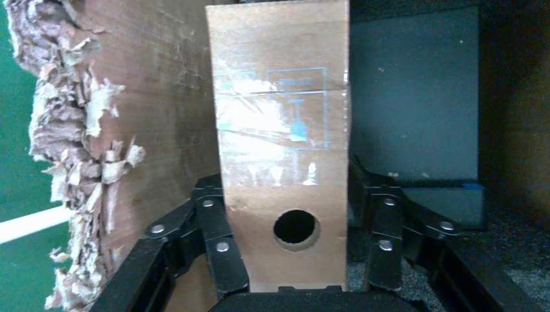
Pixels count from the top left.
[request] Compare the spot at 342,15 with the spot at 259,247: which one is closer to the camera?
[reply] the spot at 342,15
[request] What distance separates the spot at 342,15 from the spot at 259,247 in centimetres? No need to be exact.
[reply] 10 cm
